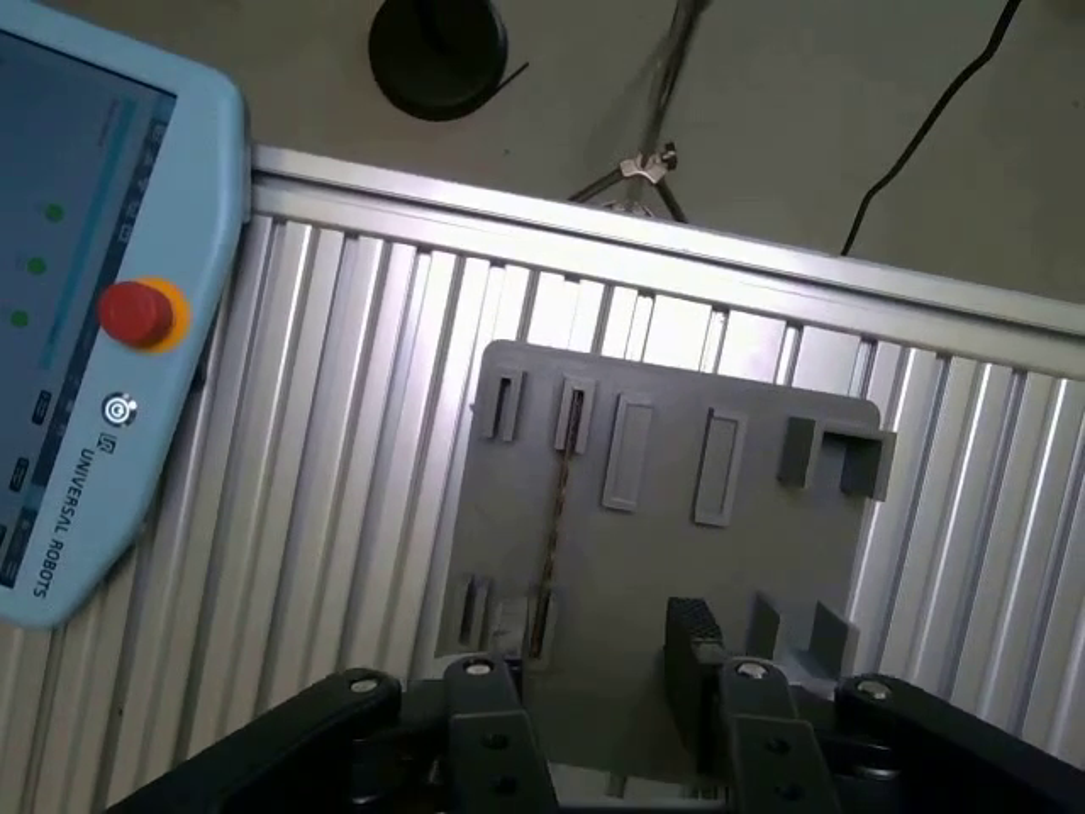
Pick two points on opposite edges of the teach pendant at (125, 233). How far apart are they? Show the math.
Actual size ≈ 25.2 cm
Edge pixels: (125, 36), (125, 551)
Size in pixels = 551 − 36 = 515 px
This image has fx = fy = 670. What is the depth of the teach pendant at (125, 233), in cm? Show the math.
Depth = focal length × actual size / size in pixels = 670 × 25.2 / 515 = 32.8 cm
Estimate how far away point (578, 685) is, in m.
0.352
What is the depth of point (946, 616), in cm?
35.0
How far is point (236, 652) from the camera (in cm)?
36.3
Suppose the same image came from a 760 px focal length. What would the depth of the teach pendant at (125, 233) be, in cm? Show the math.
Depth = focal length × actual size / size in pixels = 760 × 25.2 / 515 = 37.2 cm
